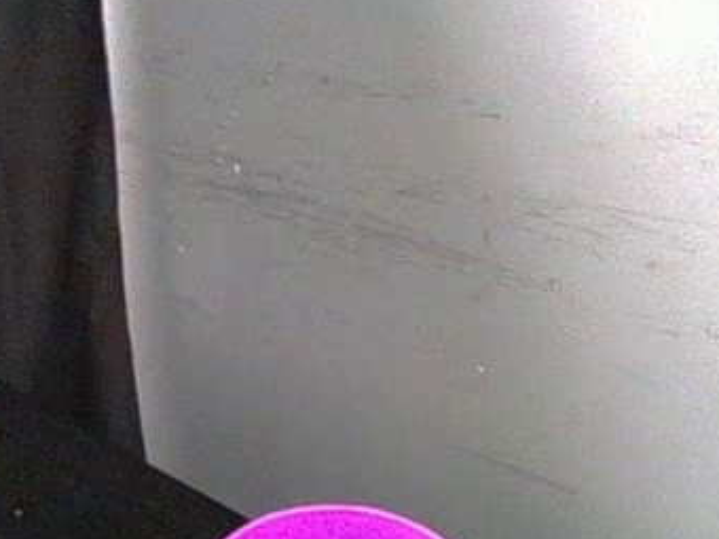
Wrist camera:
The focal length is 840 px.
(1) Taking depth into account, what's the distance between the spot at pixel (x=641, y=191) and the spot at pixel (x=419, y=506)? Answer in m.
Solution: About 0.399 m.
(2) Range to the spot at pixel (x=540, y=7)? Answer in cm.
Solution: 70.4 cm from the camera.
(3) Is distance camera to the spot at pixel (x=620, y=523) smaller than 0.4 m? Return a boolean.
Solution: False
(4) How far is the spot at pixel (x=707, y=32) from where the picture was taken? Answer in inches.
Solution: I'd estimate 25.2 in.
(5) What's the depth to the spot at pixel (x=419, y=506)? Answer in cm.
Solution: Maybe 87.9 cm.
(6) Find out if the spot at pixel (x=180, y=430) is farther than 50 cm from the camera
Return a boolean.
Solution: True
